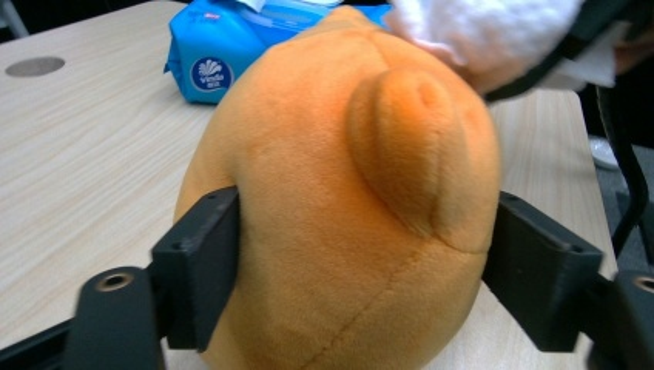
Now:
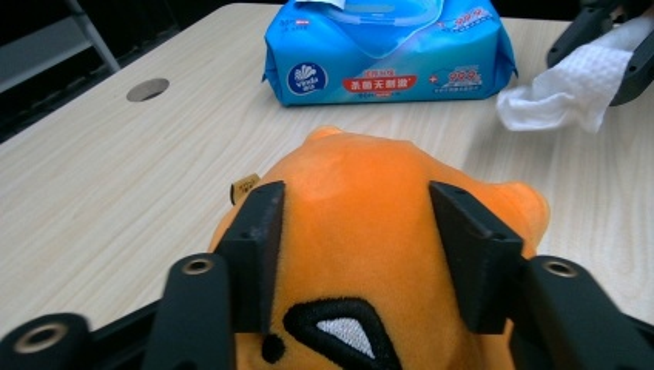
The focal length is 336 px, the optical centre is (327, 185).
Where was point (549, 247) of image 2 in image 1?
hidden
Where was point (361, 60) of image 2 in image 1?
hidden
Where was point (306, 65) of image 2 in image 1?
[211, 60]
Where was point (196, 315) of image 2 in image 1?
on the gripper
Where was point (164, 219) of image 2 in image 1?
[6, 205]
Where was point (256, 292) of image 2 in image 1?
on the gripper
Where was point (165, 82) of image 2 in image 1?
[61, 62]
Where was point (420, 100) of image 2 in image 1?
hidden
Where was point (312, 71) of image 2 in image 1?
[217, 67]
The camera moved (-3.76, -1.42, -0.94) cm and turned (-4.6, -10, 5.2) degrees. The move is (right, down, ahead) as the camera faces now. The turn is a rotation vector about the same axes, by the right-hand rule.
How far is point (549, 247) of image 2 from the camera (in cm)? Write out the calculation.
In image 1: hidden, so can't triangulate
Depth ≈ 19.0 cm
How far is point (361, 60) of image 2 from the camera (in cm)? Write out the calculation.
In image 1: hidden, so can't triangulate
Depth ≈ 27.2 cm
